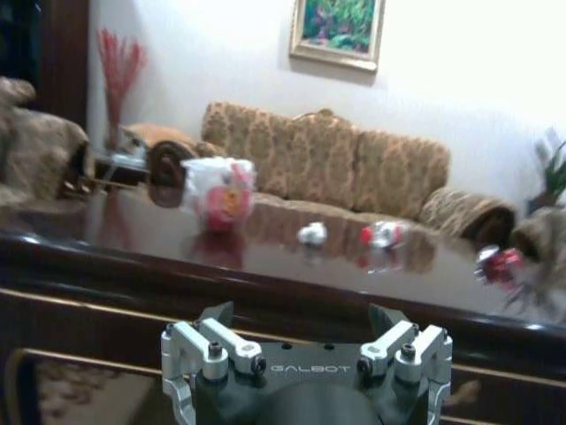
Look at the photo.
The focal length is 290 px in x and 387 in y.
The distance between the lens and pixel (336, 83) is 2.7m.
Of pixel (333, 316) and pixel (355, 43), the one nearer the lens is pixel (333, 316).
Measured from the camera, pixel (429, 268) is 0.8m away.
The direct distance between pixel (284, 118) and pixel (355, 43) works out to 0.9m.
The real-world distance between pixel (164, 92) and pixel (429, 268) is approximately 2.6m.
